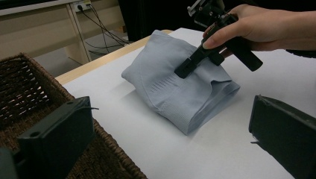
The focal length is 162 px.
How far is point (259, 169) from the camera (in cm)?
22.8
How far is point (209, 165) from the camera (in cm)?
23.6
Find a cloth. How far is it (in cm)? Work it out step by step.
Pixel: (168, 90)
Opposite edges: (140, 52), (218, 112)
Size in the image = √((218 − 140)² + (112 − 52)²) = 98 px
Actual size ≈ 19.7 cm
Depth = focal length × actual size / size in the image = 162 × 19.7 / 98 = 32.6 cm
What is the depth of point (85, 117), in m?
0.082
